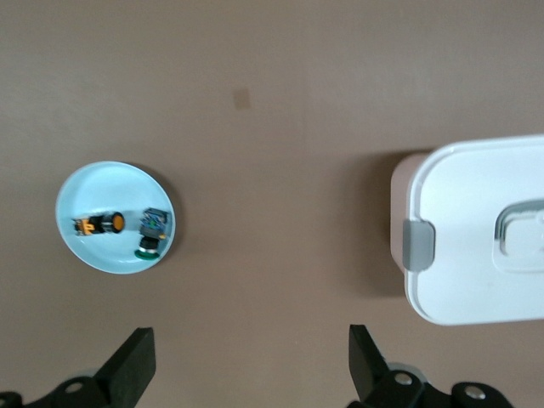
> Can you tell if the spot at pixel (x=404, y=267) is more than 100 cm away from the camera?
No.
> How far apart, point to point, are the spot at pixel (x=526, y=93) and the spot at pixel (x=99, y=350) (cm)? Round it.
84
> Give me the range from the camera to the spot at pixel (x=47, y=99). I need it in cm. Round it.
50
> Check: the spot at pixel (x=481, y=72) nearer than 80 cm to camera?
Yes.
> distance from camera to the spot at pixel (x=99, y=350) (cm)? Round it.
60
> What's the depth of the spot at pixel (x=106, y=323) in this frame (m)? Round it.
0.59
